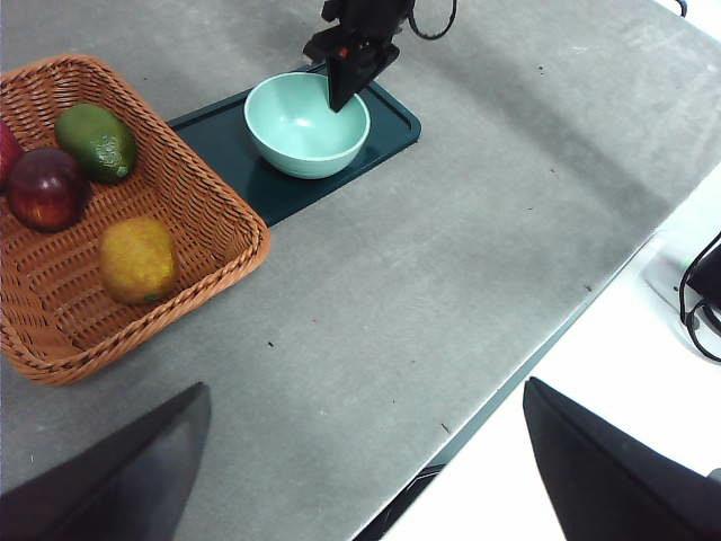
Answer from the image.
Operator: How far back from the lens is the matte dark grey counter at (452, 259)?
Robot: 20.0 inches.
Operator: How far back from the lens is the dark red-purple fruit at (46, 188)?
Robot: 15.7 inches.
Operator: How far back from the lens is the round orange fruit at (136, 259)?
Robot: 15.2 inches.
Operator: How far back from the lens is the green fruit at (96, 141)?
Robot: 17.1 inches.
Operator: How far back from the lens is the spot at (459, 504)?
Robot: 15.3 inches.
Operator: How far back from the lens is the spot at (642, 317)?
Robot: 20.1 inches.
